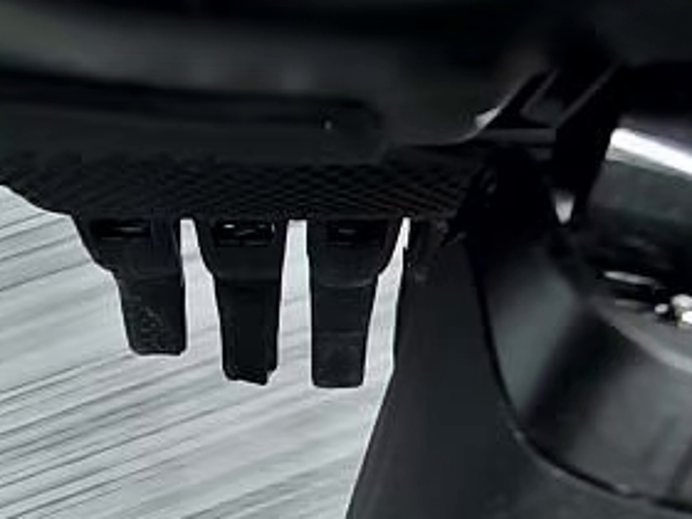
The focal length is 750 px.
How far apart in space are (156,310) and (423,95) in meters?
0.11

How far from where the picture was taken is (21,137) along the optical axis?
6.4 cm

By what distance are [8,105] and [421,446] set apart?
4.4 cm

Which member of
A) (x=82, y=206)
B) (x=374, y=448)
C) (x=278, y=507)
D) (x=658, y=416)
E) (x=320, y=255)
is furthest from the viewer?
(x=278, y=507)

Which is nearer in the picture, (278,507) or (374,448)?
(374,448)

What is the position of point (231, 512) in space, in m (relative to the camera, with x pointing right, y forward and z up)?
(-0.088, 0.544, -0.192)

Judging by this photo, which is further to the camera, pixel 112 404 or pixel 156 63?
pixel 112 404

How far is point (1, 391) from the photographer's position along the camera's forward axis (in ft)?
1.89

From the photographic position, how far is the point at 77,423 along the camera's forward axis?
1.863ft

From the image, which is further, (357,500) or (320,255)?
(320,255)

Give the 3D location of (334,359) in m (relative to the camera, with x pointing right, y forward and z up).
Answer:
(-0.003, 0.176, -0.024)

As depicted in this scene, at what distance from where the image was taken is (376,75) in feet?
0.19

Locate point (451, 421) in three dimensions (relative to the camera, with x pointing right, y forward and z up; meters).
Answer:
(0.009, 0.060, -0.013)

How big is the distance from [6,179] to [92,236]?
0.159ft

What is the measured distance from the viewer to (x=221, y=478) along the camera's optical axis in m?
0.55

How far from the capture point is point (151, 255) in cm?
14.2

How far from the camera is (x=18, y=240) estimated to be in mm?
625

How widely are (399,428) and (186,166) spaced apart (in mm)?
41

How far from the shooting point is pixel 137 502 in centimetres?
54.5

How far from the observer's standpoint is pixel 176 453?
0.56 meters

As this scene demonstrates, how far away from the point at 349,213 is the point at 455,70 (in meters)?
0.04

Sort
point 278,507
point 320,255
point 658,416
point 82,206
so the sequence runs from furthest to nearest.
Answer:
point 278,507 → point 320,255 → point 82,206 → point 658,416

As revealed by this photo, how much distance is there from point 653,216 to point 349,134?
2.5 centimetres
